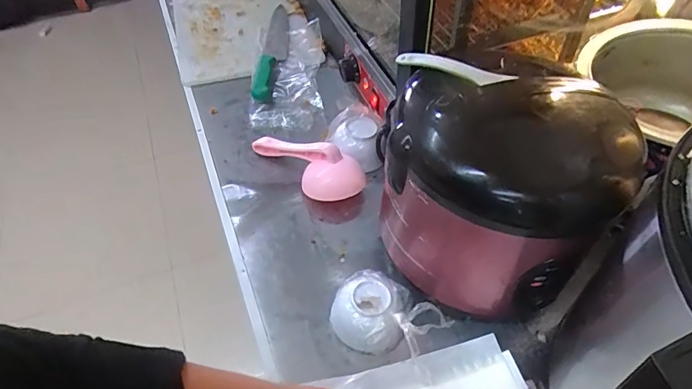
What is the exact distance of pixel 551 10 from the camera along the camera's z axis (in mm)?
657

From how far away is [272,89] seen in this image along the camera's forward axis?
85.4 cm

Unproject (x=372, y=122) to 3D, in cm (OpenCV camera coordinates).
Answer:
(4.3, -12.0, 76.3)

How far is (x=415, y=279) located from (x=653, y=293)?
26.4cm

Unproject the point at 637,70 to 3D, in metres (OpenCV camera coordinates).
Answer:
(0.430, -0.183, 0.677)

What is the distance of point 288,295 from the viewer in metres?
0.589

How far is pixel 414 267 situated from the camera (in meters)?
0.573

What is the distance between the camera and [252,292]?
59.5 cm

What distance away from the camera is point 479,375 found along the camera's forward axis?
0.512m

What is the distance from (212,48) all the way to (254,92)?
0.611 ft

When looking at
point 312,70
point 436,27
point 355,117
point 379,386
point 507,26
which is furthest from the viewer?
point 312,70

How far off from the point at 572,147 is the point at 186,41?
839 mm

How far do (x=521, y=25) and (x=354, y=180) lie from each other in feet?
1.070

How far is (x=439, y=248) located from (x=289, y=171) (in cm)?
30.5

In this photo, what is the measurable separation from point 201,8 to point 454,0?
74.2 cm

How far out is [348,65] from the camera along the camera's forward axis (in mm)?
817

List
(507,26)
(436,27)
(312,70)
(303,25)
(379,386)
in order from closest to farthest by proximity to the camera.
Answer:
(379,386) → (436,27) → (507,26) → (312,70) → (303,25)

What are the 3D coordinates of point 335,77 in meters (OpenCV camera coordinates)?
(-0.020, -0.217, 0.853)

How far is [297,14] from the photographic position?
3.555 ft

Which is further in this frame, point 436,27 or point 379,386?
point 436,27

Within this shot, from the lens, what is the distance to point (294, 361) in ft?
1.741

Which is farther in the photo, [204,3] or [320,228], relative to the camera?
[204,3]
